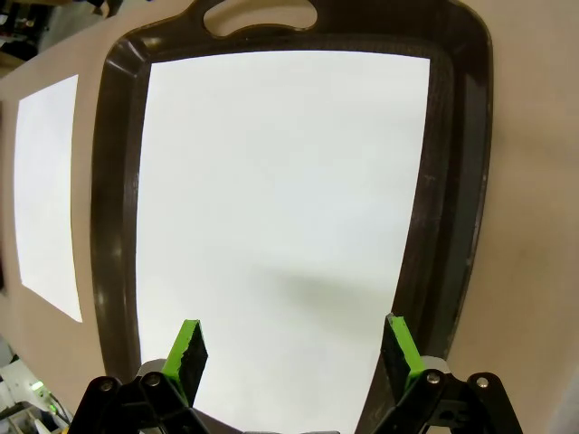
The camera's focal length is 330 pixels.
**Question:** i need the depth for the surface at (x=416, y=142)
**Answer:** about 17 cm

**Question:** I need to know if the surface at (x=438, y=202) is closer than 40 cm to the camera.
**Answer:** yes

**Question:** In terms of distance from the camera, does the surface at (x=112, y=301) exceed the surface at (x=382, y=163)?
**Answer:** yes

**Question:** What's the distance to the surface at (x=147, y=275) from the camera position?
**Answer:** about 26 cm

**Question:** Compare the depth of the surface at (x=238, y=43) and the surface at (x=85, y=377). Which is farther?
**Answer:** the surface at (x=85, y=377)

